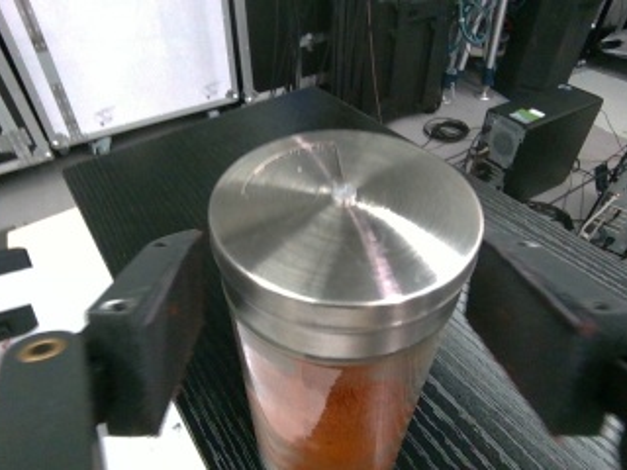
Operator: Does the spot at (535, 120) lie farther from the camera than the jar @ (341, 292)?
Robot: Yes.
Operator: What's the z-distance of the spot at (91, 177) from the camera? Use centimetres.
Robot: Approximately 25.6 centimetres.
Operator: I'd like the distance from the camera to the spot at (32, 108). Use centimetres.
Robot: Approximately 157.1 centimetres.
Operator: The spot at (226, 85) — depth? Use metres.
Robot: Approximately 2.002 metres.
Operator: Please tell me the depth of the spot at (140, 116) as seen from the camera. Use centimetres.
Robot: Approximately 185.2 centimetres.
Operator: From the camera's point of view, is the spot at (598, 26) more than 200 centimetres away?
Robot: Yes.
